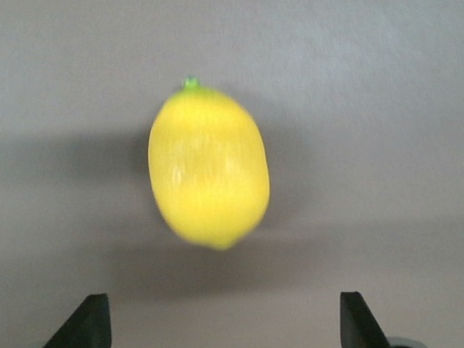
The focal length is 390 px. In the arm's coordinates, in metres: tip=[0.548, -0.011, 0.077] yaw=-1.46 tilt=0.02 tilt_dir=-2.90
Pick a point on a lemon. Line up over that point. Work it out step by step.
Lemon: at (210, 166)
Going straight down, the gripper lands at: (231, 243)
Error right in the picture ≈ -0.007 m
Error up in the picture ≈ 0.052 m
Picture right, in the arm's axes = (cos(yaw), sin(yaw)) = (cos(-1.46), sin(-1.46)) = (0.111, -0.994)
Picture up, in the arm's axes = (-sin(yaw), cos(yaw)) = (0.994, 0.111)
Move = error right × picture right + error up × picture up = -0.007 × (0.111, -0.994) + 0.052 × (0.994, 0.111) = (0.051, 0.013) m
Goal = tip + move = (0.548, -0.011) + (0.051, 0.013) = (0.599, 0.002) m
Length of the move = √(0.051² + 0.013²) = 0.053 m
Already lined up (within 0.02 m)? 0.053 ≥ 0.02, so no
